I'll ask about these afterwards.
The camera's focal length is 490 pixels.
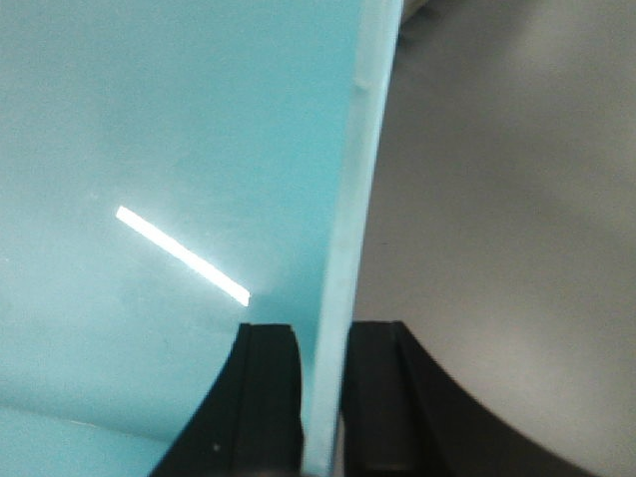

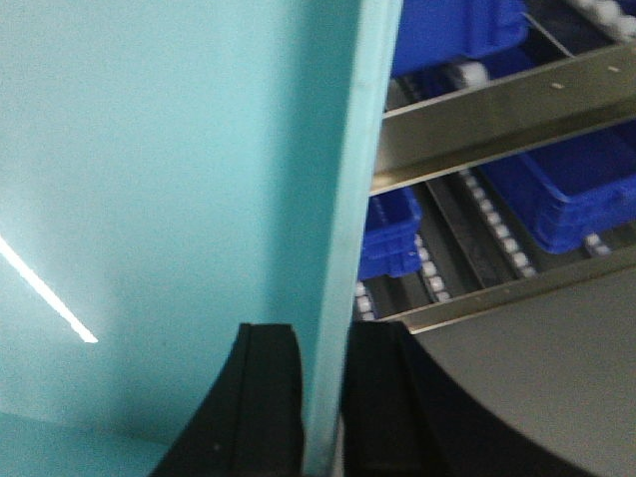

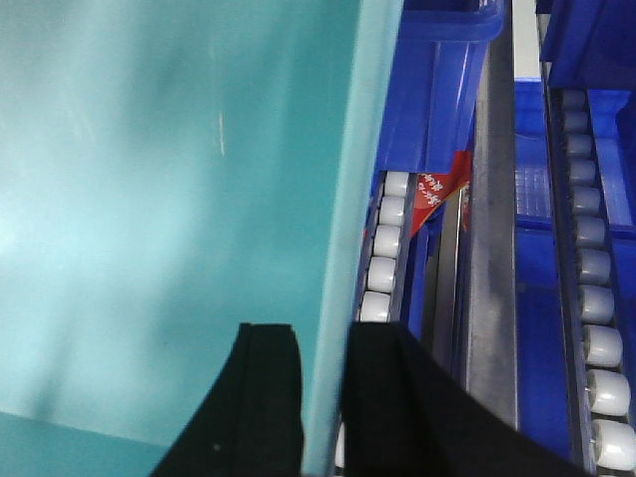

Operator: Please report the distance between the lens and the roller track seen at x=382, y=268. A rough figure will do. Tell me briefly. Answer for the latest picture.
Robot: The camera is 0.49 m from the roller track seen at x=382, y=268.
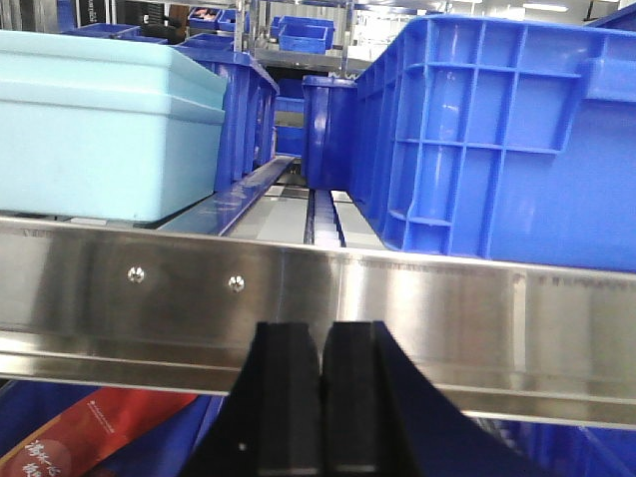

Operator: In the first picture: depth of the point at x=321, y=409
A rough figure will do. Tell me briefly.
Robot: Its depth is about 0.10 m.
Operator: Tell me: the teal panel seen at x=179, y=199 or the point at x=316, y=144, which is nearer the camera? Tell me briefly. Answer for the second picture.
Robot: The point at x=316, y=144.
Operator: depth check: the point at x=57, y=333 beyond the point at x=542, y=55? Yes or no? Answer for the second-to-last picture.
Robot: no
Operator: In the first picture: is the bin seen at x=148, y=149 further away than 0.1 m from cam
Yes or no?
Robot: yes
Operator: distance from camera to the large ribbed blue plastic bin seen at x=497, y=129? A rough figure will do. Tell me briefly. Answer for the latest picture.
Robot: The depth is 0.32 m.
